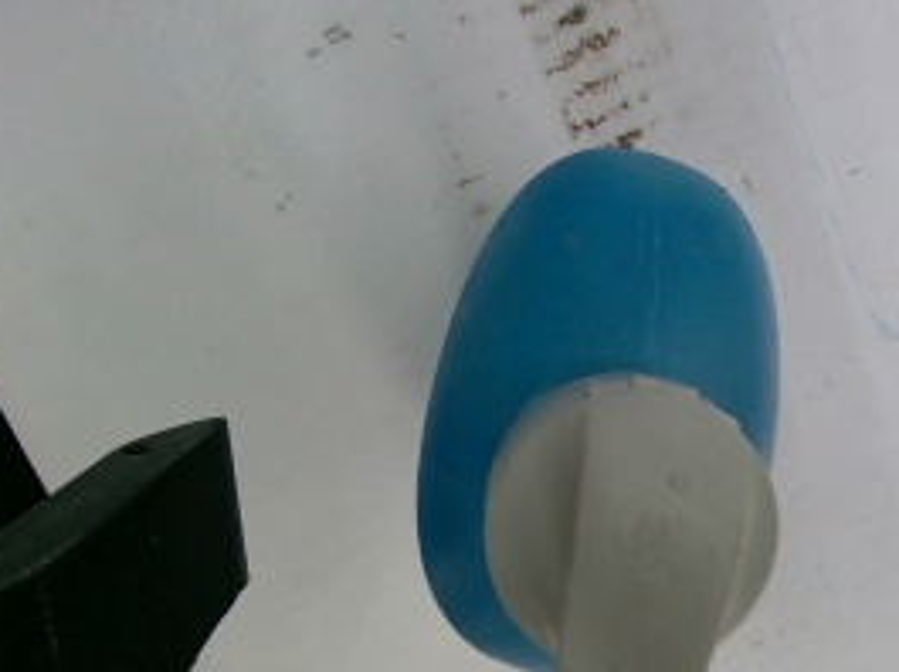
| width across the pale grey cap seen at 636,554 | 3.1 cm |
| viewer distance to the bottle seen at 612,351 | 9.5 cm |
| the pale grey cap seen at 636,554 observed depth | 7.3 cm |
